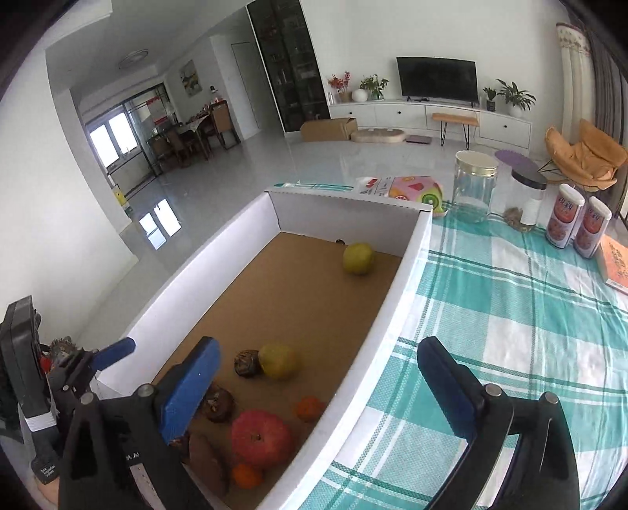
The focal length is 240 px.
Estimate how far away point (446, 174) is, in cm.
156.3
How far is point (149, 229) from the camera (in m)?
2.230
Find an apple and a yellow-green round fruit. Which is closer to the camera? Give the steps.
Apple: at (262, 439), depth: about 19.1 cm
Yellow-green round fruit: at (358, 257), depth: about 34.8 cm
Compare the depths: 19.1 < 34.8
Closer to the camera: apple
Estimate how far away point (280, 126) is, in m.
3.767
